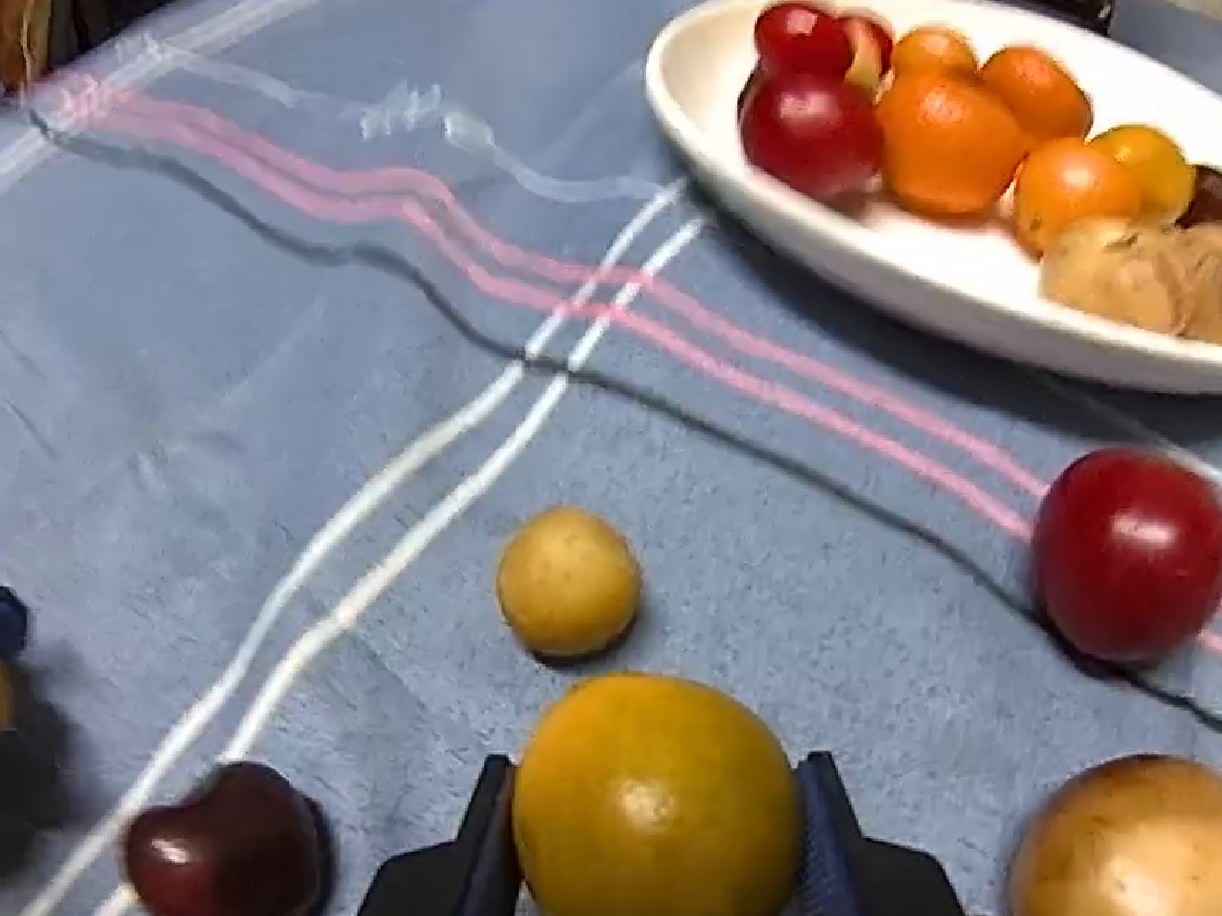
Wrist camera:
Input: Teleop here, how wide is the small yellow fruit at (569, 583) so I can set the jaws? Answer in centimetres.
Output: 2.5
Input: Farther one, the white plate at (956, 282) or the small yellow fruit at (569, 583)?
Output: white plate
Input: How far is the larger yellow-green orange at (656, 808) located from the small yellow fruit at (569, 583)? Answer in centimetres.
Output: 5.4
Input: In this picture, how far from the camera is the larger yellow-green orange at (656, 808)? Answer in centimetres.
Output: 9.9
